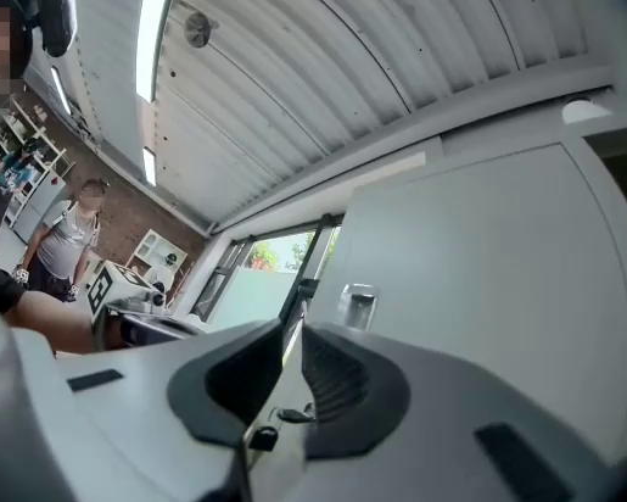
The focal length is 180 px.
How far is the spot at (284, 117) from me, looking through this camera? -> About 124.5 centimetres
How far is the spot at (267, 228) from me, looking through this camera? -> About 248.5 centimetres
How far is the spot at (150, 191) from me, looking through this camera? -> About 303.2 centimetres
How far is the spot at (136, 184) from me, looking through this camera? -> About 288.4 centimetres
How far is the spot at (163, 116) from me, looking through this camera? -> About 146.4 centimetres
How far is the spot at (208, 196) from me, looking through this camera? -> About 289.3 centimetres
